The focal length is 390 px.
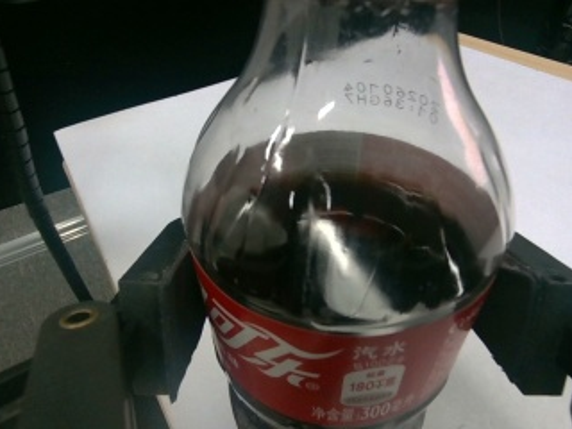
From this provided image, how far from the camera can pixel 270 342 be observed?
6.5 centimetres

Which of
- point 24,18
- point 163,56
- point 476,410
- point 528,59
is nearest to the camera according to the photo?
point 476,410

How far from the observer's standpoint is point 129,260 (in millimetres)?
256

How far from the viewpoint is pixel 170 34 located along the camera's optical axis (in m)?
0.75

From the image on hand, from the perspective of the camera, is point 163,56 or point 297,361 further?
point 163,56

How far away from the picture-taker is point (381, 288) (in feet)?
0.20

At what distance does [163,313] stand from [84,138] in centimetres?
36.3

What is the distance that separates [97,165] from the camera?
0.34m

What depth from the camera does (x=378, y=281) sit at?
0.202ft

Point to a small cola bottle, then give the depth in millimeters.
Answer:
[347,235], 62 millimeters

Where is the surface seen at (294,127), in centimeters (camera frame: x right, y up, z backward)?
(0.1, 1.5, -6.6)

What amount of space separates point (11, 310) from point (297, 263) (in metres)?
1.10

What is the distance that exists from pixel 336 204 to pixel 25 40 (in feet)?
2.58

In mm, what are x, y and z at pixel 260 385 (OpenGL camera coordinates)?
(-5, -32, -74)

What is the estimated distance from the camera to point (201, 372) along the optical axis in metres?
0.20

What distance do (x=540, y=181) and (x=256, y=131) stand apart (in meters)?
0.30

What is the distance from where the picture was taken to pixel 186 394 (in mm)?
187

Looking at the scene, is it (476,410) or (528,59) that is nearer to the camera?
(476,410)
